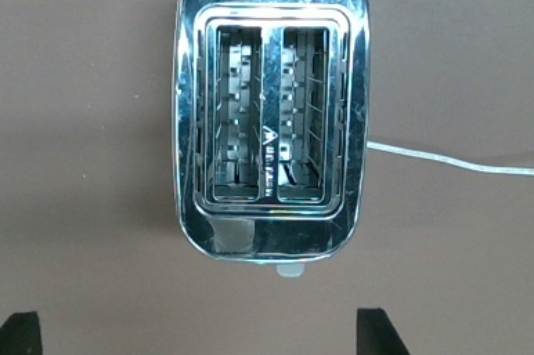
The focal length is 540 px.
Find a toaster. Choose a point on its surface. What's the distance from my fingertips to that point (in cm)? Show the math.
Where the fingertips would meet: at (199, 319), depth ≈ 16.4 cm
Toaster: at (271, 125), depth ≈ 42.1 cm
Forward = object depth − fingertip depth = 42.1 − 16.4 = 25.7 cm
Right of the fingertips ≈ 4.0 cm
Down from the fingertips ≈ -6.0 cm
Straight-line distance = √(forward² + right² + down²) = √(25.7² + 4.0² + (-6.0)²) = 26.7 cm
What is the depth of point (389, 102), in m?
0.601
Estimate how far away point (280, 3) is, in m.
0.408
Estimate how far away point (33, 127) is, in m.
0.608
